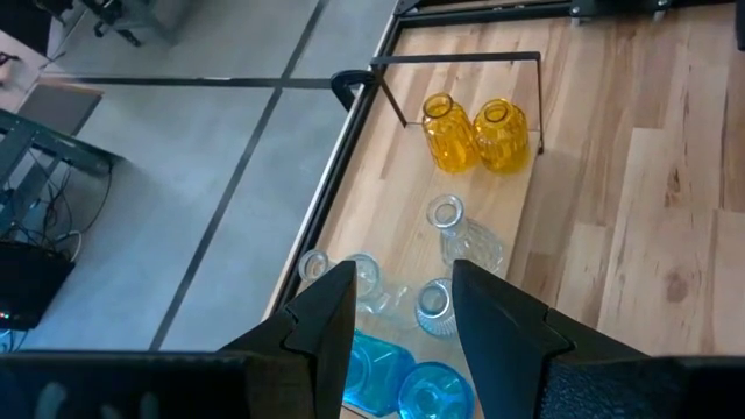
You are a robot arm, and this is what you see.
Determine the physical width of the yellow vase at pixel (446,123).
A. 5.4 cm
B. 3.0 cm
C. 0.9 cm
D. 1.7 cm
A.
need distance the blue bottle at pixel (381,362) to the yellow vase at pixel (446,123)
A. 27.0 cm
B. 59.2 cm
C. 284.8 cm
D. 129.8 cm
A.
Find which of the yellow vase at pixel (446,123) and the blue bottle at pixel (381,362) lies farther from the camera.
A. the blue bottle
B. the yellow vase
B.
